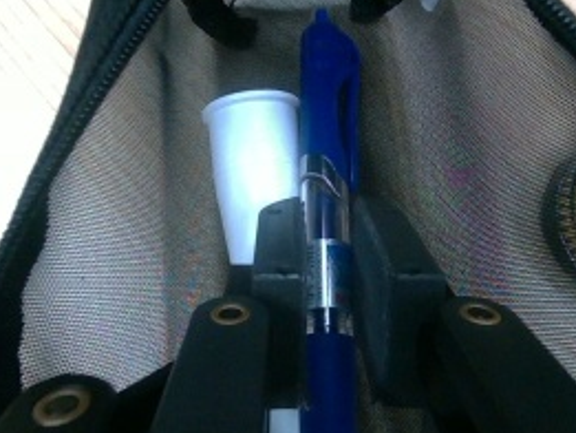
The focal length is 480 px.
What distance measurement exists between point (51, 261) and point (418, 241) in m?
0.105

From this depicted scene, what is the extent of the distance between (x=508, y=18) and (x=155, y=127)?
114 millimetres

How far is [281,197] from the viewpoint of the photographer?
0.099m

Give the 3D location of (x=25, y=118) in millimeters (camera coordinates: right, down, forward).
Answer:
(-81, -30, 145)

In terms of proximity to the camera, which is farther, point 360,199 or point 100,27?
point 360,199

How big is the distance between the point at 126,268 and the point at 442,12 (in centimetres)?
12.3

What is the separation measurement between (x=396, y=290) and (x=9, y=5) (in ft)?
0.499

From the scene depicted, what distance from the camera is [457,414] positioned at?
0.231ft

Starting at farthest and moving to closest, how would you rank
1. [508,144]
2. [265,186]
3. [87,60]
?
[508,144] → [265,186] → [87,60]

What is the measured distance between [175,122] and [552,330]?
123 mm

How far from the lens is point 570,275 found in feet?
0.441

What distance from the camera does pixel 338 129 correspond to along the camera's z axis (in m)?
0.108

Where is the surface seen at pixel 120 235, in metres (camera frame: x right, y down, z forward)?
(-0.049, 0.005, 0.138)

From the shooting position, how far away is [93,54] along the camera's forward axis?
0.250 feet

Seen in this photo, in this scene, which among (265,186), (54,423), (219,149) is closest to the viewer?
(54,423)

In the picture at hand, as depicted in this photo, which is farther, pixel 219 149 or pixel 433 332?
pixel 219 149

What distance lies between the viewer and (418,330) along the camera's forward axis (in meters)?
0.079

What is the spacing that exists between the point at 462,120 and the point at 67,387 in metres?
0.126

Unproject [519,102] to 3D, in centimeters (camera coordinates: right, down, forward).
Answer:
(6.9, -3.4, 14.4)

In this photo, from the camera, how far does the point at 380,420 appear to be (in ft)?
0.361

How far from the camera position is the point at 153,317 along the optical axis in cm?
13.4

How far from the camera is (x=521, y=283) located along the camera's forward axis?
13.5cm

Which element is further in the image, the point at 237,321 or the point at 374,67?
the point at 374,67
